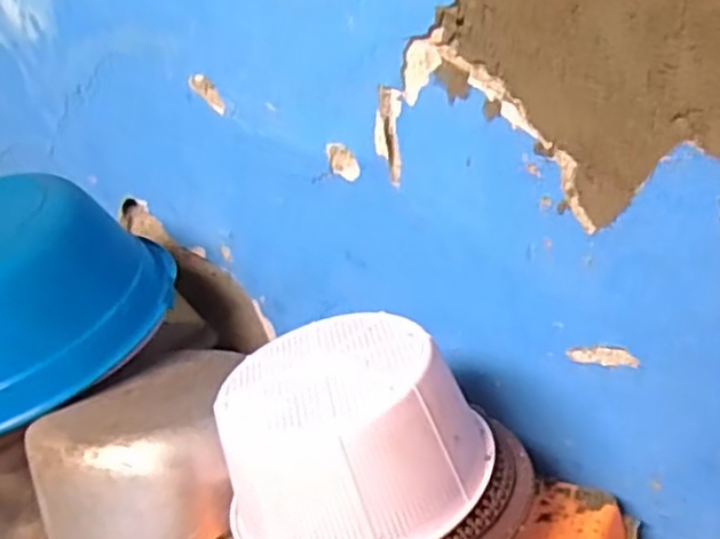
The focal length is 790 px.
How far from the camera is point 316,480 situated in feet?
1.670

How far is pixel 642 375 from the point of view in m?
0.631

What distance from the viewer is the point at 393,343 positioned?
57.2 cm

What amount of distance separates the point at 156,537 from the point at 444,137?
405 millimetres

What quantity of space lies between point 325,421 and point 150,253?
41.8 centimetres

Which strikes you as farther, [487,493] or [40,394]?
[40,394]

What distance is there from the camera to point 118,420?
2.209 ft

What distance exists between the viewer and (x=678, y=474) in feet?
2.136

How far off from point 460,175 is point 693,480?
32.9cm

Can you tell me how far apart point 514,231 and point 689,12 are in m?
0.222

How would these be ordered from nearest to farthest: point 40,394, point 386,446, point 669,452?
1. point 386,446
2. point 669,452
3. point 40,394

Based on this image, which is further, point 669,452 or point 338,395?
point 669,452

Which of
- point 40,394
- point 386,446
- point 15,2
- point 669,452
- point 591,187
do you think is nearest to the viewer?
point 386,446

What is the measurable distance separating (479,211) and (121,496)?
376 mm

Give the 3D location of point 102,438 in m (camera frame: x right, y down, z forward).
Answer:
(-0.207, 0.140, 0.650)

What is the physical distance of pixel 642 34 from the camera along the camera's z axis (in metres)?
0.507

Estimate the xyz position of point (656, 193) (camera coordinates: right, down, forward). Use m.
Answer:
(0.212, -0.053, 0.552)

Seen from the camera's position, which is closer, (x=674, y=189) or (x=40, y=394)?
(x=674, y=189)

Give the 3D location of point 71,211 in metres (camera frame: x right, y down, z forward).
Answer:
(-0.277, -0.053, 0.805)

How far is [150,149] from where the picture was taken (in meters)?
0.946

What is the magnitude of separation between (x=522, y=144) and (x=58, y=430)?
0.451 meters

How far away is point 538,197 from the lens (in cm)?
61.4

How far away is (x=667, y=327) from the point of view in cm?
59.9
